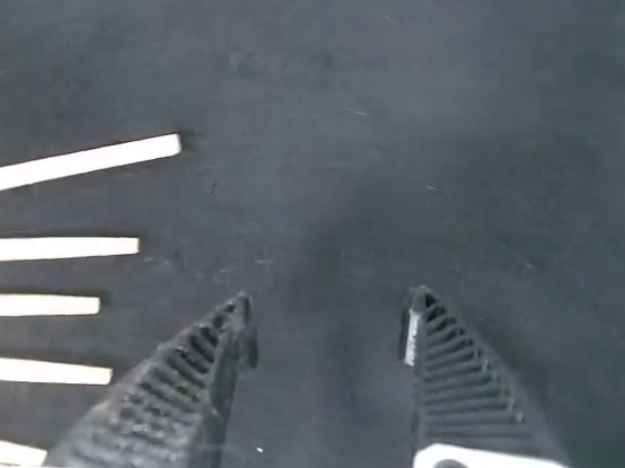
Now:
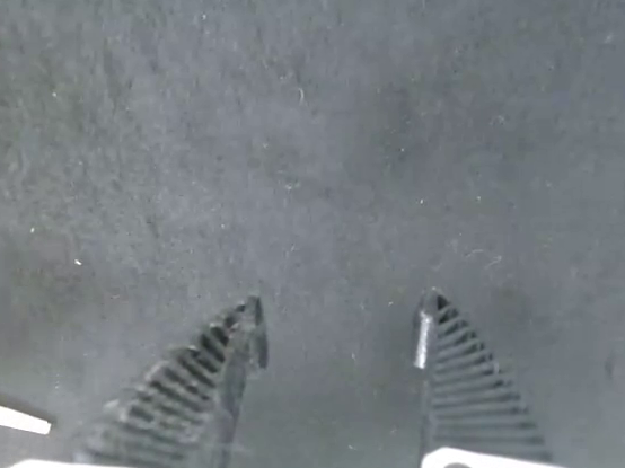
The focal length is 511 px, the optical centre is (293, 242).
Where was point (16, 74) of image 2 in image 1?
[231, 244]
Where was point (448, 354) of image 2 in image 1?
on the gripper
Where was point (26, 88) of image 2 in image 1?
[239, 258]
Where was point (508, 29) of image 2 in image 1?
out of view
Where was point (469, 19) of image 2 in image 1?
out of view
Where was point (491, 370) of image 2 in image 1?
on the gripper
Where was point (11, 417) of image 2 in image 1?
out of view
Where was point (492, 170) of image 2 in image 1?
out of view
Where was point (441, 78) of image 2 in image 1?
out of view
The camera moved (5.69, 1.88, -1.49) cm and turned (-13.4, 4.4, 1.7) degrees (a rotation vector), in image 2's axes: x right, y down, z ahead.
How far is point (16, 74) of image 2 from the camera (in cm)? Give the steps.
Match in image 1: (231, 244)
Lens distortion: small
Without the rotation = (231, 244) rotated by (13.4, -4.4, -1.7) degrees = (187, 124)
Parallax in x = 187 − 16 = 171 px
Pixels from centre = 187 − 293 = -106 px
Depth = (focal length × move right − pixels from centre × move ahead) / parallax = (511 × 5.69 − (-106) × (-1.49)) / 171 = (2907.59 − 157.94) / 171 = 2749.65 / 171 = 16.1 cm
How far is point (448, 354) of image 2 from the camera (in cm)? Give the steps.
Match in image 1: it moves with the camera, so can't triangulate
Depth ≈ 10.3 cm
